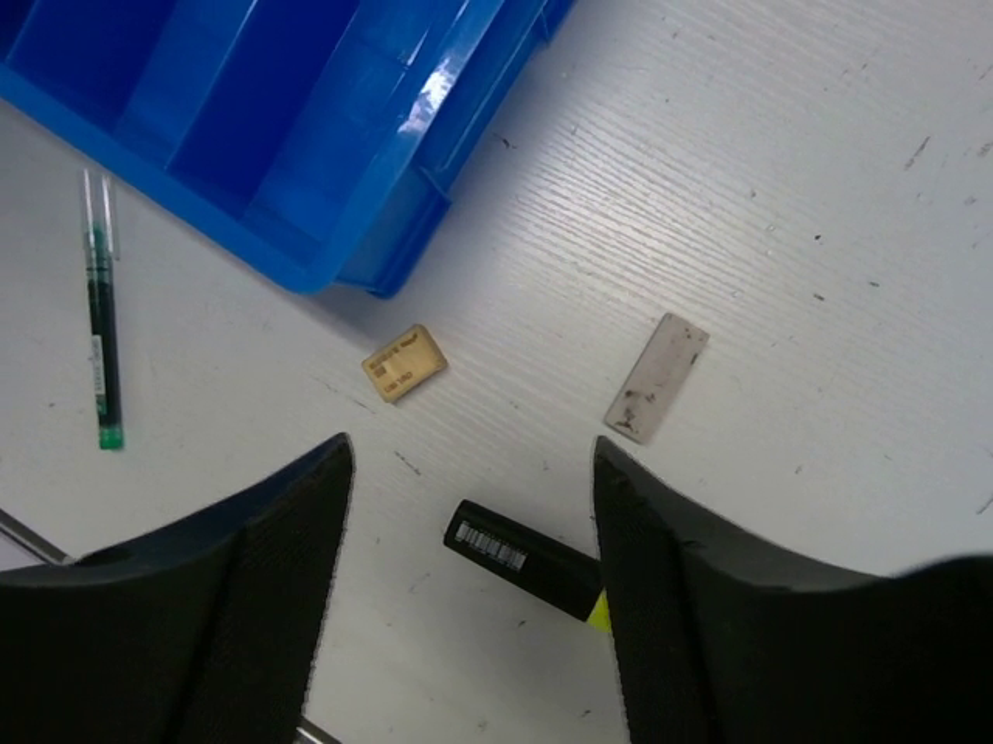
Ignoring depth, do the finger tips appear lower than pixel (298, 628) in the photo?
nope
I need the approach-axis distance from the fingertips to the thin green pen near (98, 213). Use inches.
about 7.0 inches
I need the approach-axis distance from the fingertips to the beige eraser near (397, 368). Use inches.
about 3.8 inches
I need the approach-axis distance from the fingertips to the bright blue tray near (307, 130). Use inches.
about 7.4 inches
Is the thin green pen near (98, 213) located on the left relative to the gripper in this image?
yep
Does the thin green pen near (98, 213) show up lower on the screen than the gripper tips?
nope
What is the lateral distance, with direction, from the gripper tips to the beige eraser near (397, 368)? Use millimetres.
left 39 millimetres
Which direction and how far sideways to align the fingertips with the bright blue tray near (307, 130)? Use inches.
left 3.3 inches
